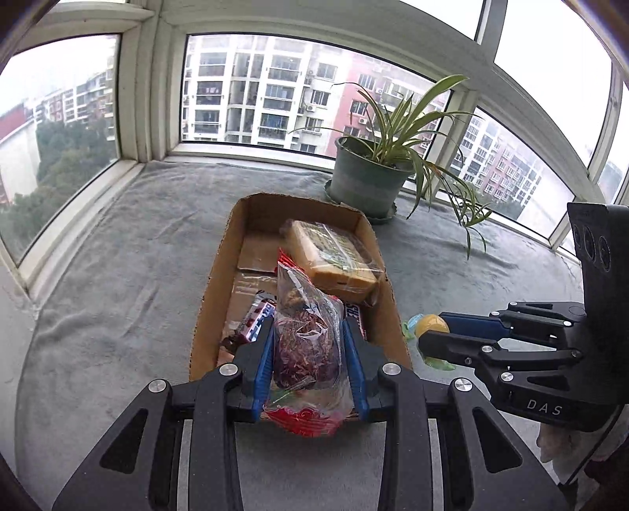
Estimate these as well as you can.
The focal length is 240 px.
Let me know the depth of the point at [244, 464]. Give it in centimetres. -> Looks like 13.9 centimetres.
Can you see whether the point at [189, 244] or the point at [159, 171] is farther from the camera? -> The point at [159, 171].
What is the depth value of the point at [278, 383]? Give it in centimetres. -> 9.5 centimetres from the camera.
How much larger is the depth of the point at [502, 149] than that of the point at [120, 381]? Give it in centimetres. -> Around 34.3 centimetres, I think.
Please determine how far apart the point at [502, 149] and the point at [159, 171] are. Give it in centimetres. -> 91.2 centimetres
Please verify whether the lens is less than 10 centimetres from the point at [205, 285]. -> nope
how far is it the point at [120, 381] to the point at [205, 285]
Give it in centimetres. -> Roughly 14.5 centimetres in a straight line.
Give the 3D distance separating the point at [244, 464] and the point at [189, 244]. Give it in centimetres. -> Approximately 26.6 centimetres.
